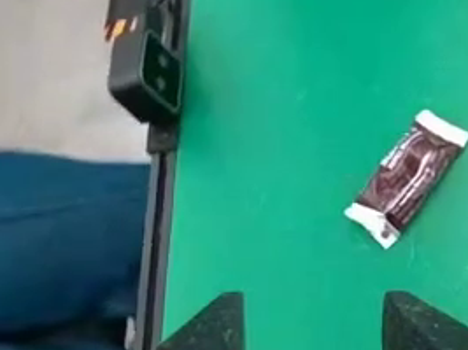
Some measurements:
the dark brown candy bar packet at (382, 210) physical width (centimetres) ... 3.1
est. length of the dark brown candy bar packet at (382, 210) (centimetres) ... 7.4
the dark brown candy bar packet at (382, 210) depth estimate (centimetres) ... 31.0
